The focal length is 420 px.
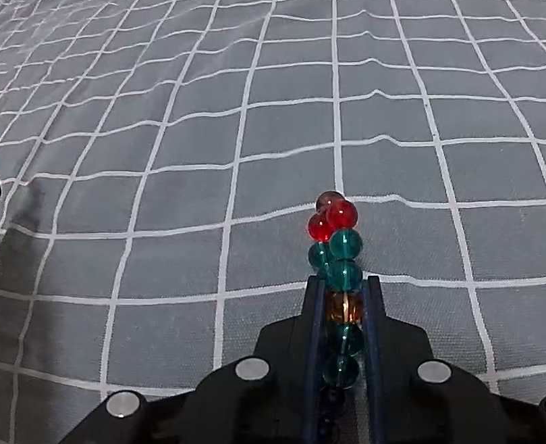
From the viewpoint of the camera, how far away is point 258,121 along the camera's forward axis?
0.21m

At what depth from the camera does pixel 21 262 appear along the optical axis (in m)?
0.19

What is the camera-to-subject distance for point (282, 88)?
22.5cm

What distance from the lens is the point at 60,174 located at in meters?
0.22

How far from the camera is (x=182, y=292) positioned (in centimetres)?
16.7

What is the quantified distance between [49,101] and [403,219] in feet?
0.88

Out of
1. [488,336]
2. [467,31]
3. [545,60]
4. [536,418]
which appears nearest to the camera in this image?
[536,418]

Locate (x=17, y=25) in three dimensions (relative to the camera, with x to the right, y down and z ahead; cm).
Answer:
(-34.2, -23.5, 41.7)

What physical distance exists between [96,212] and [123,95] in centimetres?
9.8

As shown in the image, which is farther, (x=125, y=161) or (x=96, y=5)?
(x=96, y=5)

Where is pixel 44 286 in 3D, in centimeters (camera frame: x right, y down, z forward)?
(-11.1, 3.2, 17.7)

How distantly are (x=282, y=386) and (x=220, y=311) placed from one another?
8.8 cm

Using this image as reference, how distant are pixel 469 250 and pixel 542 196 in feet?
0.15

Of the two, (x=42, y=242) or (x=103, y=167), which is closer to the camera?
(x=42, y=242)

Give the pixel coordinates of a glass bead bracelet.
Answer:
(337, 242)

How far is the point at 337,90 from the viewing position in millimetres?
216

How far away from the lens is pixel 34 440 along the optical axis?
0.14m

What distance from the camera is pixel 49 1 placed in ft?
1.44
